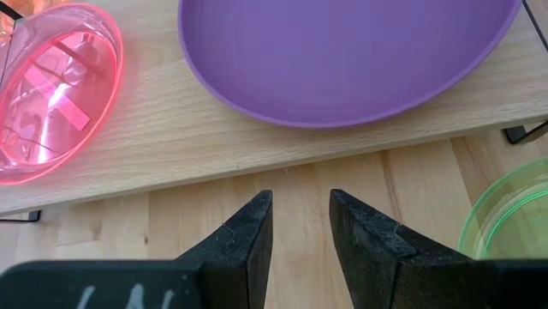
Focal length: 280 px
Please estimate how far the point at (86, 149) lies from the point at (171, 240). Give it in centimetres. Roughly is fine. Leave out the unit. 9
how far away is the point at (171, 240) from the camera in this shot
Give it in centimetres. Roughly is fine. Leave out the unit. 22
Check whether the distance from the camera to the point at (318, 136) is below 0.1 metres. no
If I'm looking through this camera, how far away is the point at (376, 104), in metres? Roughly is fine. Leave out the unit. 0.15
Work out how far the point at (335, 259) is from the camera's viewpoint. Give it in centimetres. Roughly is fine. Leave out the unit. 18
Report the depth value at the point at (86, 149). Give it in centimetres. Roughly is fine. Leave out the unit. 21
